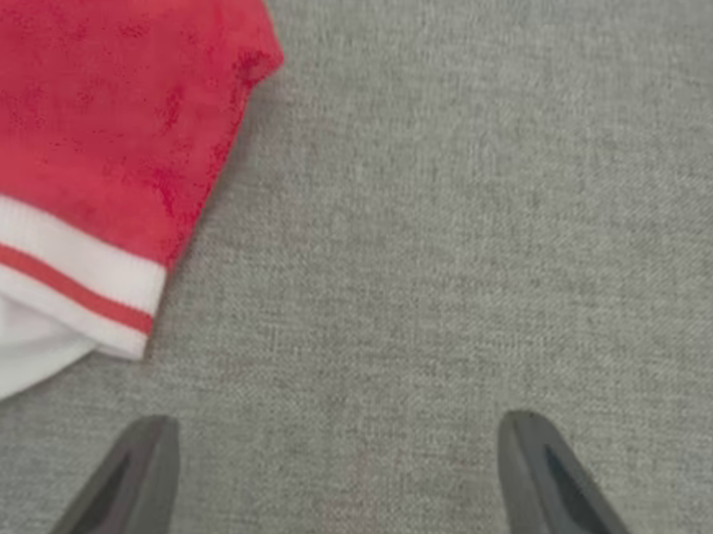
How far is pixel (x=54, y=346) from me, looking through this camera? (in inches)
5.4

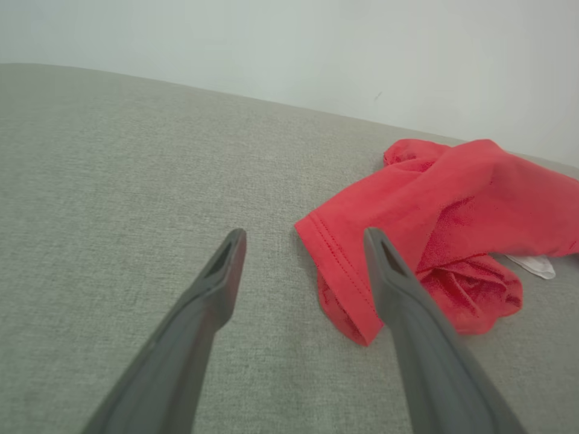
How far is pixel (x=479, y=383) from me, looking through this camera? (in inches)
2.1

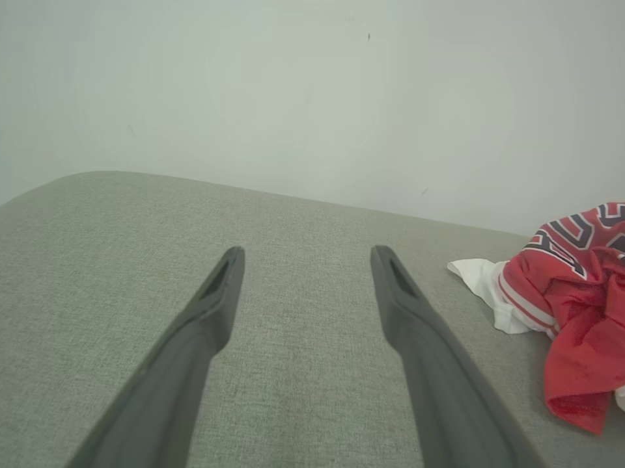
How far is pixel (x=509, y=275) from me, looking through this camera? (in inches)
10.9

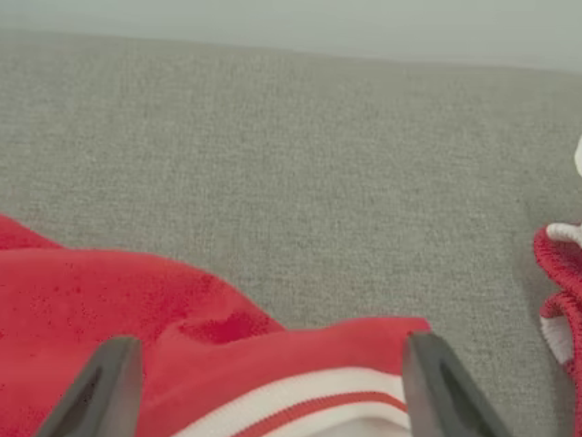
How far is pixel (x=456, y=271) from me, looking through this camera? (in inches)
9.9

